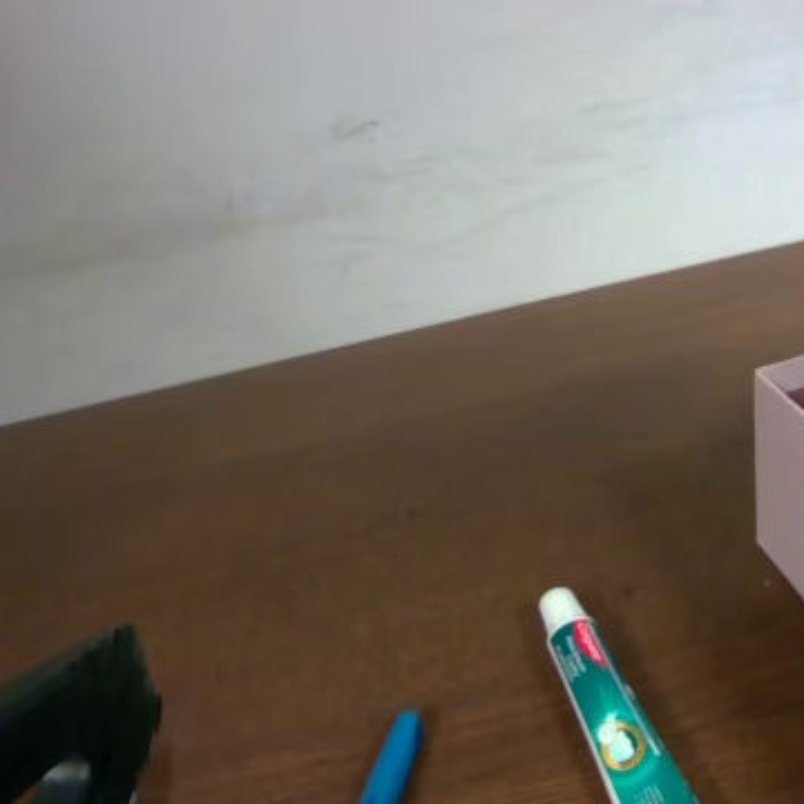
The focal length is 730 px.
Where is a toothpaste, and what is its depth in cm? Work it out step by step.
Location: (635, 767)
Edges: (581, 720), (631, 691)
Size in the image = sqrt((631 - 581)^2 + (720 - 691)^2) = 58 px
Real size ≈ 2.0 cm
Distance = focal length * real size / size in the image = 730 * 2.0 / 58 = 25.2 cm
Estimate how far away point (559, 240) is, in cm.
59.2
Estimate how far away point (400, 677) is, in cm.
30.7
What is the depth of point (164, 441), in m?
0.529
